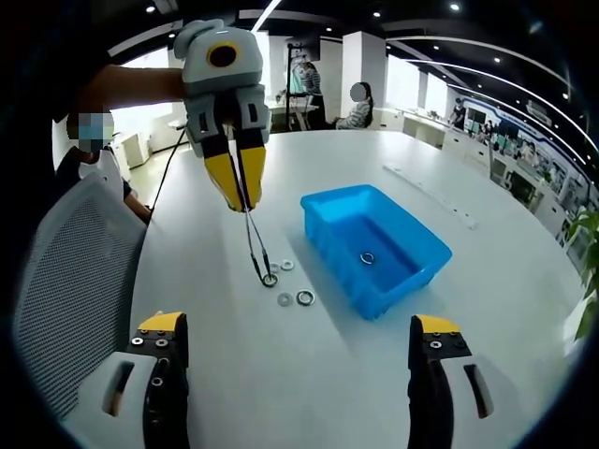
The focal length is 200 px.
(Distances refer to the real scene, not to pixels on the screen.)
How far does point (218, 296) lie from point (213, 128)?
0.553 ft

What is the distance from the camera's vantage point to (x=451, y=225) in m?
0.30

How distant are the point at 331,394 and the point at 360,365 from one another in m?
0.04

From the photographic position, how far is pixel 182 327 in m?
0.09

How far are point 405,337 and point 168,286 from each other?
275 millimetres

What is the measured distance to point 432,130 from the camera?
7.750 ft

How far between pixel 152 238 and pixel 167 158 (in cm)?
384.1

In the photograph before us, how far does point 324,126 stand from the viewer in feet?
7.64

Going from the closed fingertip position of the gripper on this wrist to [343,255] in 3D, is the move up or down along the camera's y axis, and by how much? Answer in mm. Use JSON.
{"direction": "up", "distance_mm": 36}

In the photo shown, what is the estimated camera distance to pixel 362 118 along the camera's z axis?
181.8 centimetres

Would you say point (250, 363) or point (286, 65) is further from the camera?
point (286, 65)

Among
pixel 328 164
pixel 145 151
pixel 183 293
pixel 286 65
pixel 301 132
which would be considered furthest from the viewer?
pixel 145 151

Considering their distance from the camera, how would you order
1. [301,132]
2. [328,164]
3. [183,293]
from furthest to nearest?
1. [301,132]
2. [328,164]
3. [183,293]

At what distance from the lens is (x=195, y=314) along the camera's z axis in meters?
0.17

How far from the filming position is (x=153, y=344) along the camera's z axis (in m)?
0.06

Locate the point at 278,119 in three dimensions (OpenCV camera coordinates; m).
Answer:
(-0.315, -1.523, 2.441)

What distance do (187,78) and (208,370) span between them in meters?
0.26

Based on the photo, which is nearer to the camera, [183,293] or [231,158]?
[231,158]

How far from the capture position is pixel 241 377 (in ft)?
0.42

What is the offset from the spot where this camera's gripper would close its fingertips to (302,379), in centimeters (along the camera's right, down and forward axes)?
(-0.3, 6.6, 0.6)

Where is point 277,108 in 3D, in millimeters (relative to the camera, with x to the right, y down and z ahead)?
(-263, -1347, 1903)

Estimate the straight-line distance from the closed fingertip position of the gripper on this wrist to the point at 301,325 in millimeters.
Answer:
58

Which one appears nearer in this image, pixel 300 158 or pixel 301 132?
pixel 300 158

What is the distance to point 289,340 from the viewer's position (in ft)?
0.53

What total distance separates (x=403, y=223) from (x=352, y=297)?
12.5 centimetres

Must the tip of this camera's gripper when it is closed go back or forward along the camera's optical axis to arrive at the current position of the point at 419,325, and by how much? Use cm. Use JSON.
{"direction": "back", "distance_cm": 4.0}

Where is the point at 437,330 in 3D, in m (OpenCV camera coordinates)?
(0.070, 0.052, 0.073)
